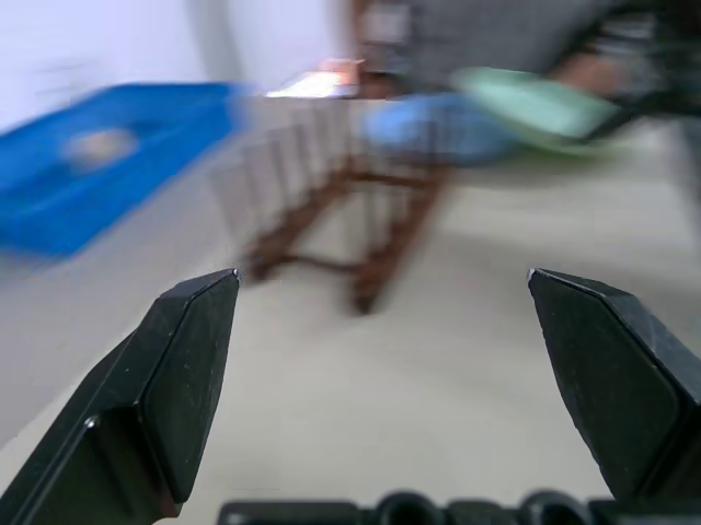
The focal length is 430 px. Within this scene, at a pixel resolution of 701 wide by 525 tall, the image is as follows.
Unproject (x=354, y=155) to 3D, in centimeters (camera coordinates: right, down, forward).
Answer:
(0.4, -12.7, 50.4)

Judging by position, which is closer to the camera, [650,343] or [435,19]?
[650,343]

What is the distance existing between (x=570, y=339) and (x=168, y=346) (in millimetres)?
75

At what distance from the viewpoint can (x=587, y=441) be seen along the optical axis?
0.080 meters

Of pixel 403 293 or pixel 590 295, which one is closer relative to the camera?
pixel 590 295

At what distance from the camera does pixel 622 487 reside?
70 millimetres

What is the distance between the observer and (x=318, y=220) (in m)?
0.421

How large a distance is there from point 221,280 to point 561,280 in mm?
72

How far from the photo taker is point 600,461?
0.076 metres

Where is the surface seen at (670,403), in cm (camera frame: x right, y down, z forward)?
(4.6, 2.0, 6.1)

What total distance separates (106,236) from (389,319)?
1.042 feet

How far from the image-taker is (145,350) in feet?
0.214

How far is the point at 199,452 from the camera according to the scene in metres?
0.076

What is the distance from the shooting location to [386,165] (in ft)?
1.579

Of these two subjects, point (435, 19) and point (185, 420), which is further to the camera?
point (435, 19)

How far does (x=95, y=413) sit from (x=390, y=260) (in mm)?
295

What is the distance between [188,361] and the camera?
0.072 metres
